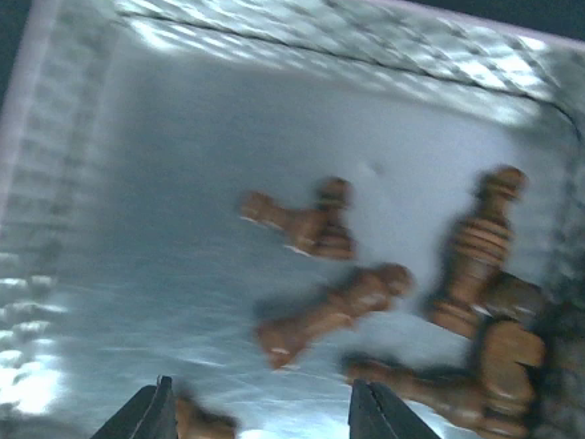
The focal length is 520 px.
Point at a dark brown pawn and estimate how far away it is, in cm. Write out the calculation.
Pixel: (283, 337)
Edges: (264, 349), (407, 271)
Span in pixels = √((407 - 264)² + (349 - 271)²) = 163 px
True span ≈ 5.4 cm
Depth = focal length · true span / span in pixels = 520 · 5.4 / 163 = 17.2 cm
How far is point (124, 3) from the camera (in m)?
0.176
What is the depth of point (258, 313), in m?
0.184
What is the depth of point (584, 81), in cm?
15.2
